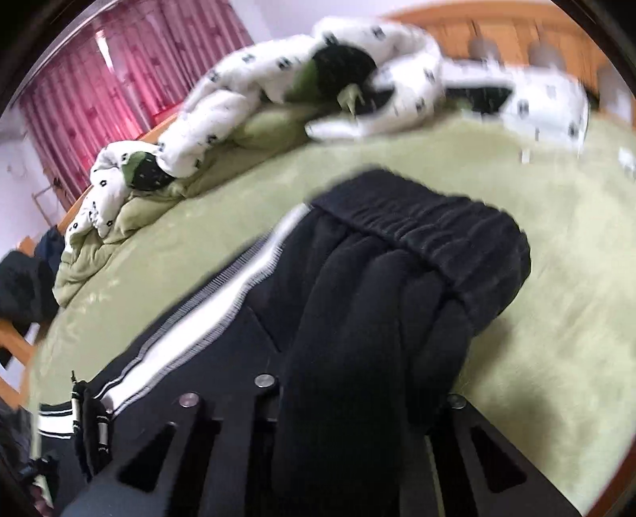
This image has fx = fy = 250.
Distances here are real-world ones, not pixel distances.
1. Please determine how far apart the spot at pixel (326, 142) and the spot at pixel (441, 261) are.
Taking depth into account, the spot at pixel (326, 142) and the spot at pixel (441, 261) are 459 mm apart.
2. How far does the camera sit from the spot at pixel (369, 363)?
The distance from the camera to the spot at pixel (369, 363) comes out to 71 mm.
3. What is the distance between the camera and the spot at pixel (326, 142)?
The spot at pixel (326, 142) lies at roughly 475 mm from the camera.
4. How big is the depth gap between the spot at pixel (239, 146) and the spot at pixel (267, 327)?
Depth-wise, the spot at pixel (239, 146) exceeds the spot at pixel (267, 327) by 373 mm.
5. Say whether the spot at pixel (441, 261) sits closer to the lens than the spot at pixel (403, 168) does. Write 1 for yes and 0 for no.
1
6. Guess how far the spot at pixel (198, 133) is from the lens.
Relative to the camera, the spot at pixel (198, 133) sits at a depth of 428 mm.
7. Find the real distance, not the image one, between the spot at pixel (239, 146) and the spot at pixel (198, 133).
A straight line from the spot at pixel (239, 146) to the spot at pixel (198, 133) would be 114 mm long.
